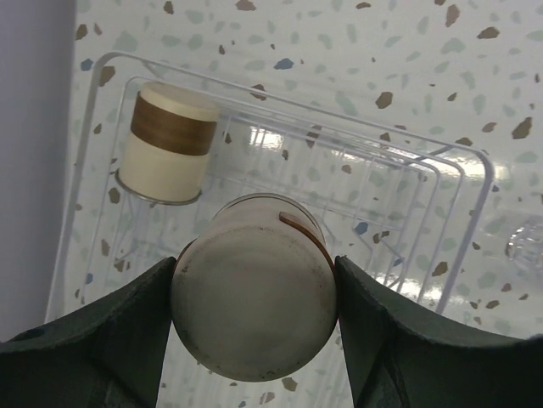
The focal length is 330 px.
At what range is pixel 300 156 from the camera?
35.3 cm

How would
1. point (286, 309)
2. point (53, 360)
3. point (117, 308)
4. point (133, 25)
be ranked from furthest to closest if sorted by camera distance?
point (133, 25)
point (286, 309)
point (117, 308)
point (53, 360)

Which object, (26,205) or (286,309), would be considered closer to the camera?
(286,309)

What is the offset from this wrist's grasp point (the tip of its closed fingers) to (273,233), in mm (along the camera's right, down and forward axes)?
(7, -15, -34)

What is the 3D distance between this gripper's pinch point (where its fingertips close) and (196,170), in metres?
0.15

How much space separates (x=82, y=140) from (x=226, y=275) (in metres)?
0.34

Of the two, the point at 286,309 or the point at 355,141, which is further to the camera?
the point at 355,141

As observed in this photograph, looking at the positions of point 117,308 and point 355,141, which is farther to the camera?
point 355,141

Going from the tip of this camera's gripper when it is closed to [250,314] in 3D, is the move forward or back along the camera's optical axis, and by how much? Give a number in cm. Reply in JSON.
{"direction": "back", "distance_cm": 2.9}

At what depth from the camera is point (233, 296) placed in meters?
0.12

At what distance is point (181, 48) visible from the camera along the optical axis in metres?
0.35

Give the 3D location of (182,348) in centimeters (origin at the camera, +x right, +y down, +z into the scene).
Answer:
(-11.3, 17.1, 39.6)

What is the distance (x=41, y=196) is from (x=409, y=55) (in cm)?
43.5

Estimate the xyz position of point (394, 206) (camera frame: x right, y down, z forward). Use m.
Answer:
(0.124, 0.000, 0.350)

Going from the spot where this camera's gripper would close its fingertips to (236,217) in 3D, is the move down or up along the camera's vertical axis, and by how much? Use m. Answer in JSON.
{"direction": "up", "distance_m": 0.020}

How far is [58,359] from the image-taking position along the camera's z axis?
65 mm

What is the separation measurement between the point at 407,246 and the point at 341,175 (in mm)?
104

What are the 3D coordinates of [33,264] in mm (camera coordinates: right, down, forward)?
(-289, 69, 389)

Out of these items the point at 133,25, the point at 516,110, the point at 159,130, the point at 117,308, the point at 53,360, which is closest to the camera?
the point at 53,360

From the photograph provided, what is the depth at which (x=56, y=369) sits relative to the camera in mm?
65

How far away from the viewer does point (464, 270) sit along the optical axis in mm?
351

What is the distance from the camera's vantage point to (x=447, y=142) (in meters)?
0.34

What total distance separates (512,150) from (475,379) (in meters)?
0.36

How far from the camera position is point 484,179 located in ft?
1.11

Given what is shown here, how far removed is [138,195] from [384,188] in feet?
0.79

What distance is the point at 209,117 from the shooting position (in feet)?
0.86

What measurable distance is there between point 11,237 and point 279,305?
382 millimetres
